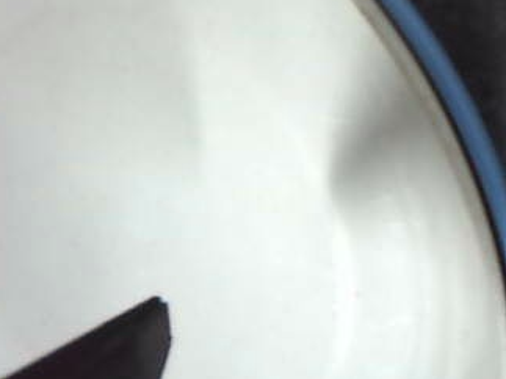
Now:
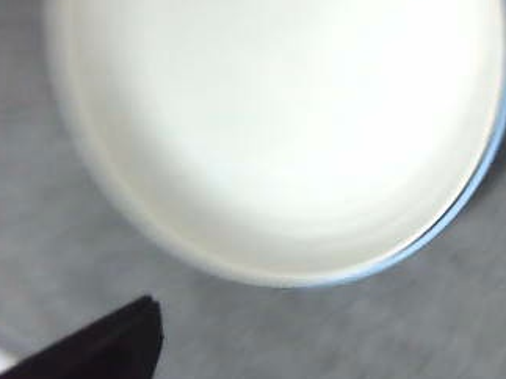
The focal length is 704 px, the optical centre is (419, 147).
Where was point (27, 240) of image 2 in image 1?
out of view
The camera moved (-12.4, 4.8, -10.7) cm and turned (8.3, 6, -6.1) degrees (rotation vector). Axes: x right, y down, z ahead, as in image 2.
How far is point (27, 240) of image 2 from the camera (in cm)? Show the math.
Match in image 1: out of view, so can't triangulate
Depth by eye ≈ 40.2 cm
